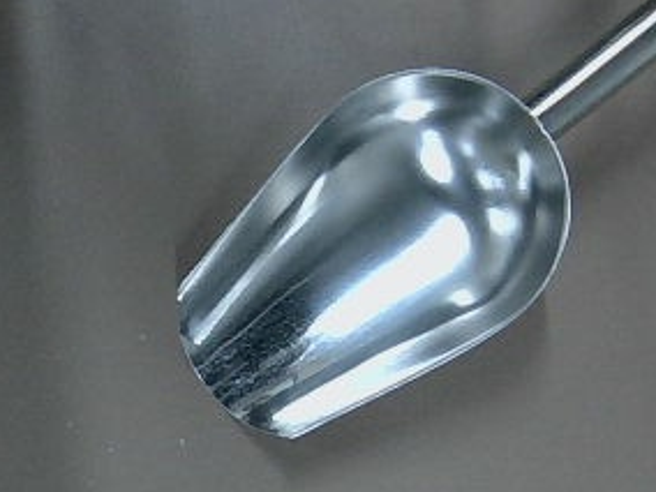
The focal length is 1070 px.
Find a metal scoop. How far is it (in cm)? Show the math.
Position in the image: (407, 229)
Edges: (395, 74), (563, 242)
Span in pixels = sqrt((563 - 395)^2 + (242 - 74)^2) = 238 px
Real span: about 8.3 cm
Depth = focal length * real span / span in pixels = 1070 * 8.3 / 238 = 37.3 cm
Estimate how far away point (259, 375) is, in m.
0.39
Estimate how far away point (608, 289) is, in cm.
40.8
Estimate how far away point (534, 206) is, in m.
0.37
